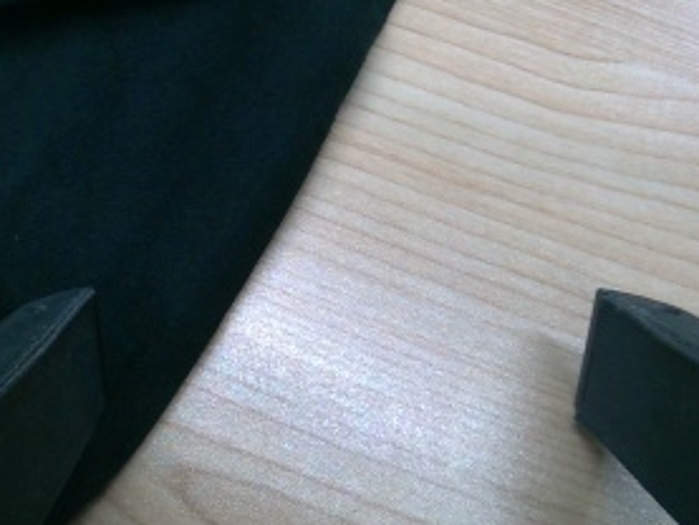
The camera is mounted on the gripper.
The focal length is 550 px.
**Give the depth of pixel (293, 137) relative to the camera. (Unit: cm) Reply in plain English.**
Depth: 12.5 centimetres.

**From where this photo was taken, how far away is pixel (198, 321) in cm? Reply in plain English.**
It's 10.5 centimetres away.

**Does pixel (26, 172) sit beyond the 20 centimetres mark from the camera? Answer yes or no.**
No.

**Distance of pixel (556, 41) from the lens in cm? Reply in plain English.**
Somewhere near 14.7 centimetres.

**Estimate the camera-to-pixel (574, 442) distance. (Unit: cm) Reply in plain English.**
Its depth is about 10.3 centimetres.

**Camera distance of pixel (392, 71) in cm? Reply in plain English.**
It's 13.8 centimetres away.

